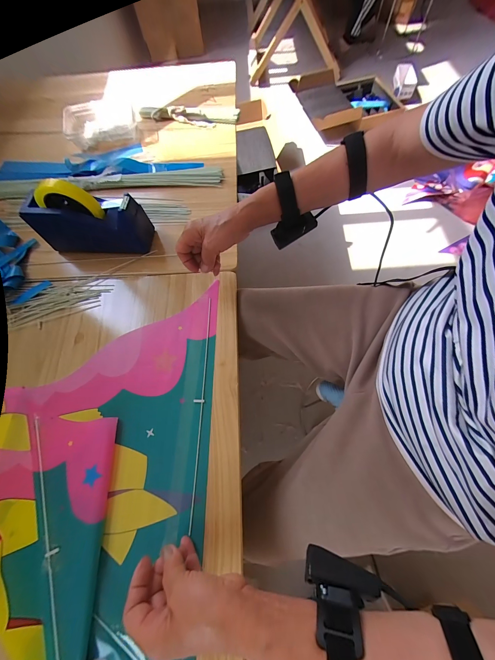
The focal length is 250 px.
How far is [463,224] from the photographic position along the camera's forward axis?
109.1 centimetres

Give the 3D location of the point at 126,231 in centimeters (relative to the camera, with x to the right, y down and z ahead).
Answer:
(-22.9, -18.5, 46.9)

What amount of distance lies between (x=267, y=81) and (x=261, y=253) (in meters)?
1.377

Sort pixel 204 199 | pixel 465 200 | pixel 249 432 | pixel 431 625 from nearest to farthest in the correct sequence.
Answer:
pixel 431 625 < pixel 204 199 < pixel 249 432 < pixel 465 200

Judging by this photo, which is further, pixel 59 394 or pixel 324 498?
pixel 59 394

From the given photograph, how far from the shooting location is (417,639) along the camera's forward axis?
7.79 inches

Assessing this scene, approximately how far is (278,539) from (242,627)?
0.714 feet

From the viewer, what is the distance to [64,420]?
1.298 feet

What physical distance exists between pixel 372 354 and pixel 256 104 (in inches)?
51.12

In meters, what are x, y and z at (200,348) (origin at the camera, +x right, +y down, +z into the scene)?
(-0.082, 0.033, 0.435)

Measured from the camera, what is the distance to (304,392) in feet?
2.900

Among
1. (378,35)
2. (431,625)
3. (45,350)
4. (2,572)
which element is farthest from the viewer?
(378,35)

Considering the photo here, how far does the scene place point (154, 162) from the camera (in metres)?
0.627

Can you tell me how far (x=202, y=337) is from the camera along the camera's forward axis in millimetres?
440

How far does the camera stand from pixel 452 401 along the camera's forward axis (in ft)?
0.836

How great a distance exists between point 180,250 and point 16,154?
0.698 meters

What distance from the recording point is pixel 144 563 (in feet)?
0.931

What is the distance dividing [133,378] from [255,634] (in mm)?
336

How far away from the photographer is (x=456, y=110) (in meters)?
0.225

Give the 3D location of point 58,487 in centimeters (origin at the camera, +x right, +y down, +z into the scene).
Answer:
(-27.1, 22.5, 35.6)

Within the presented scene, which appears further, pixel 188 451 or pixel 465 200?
pixel 465 200

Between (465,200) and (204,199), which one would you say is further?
(465,200)

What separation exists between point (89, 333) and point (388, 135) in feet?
1.770
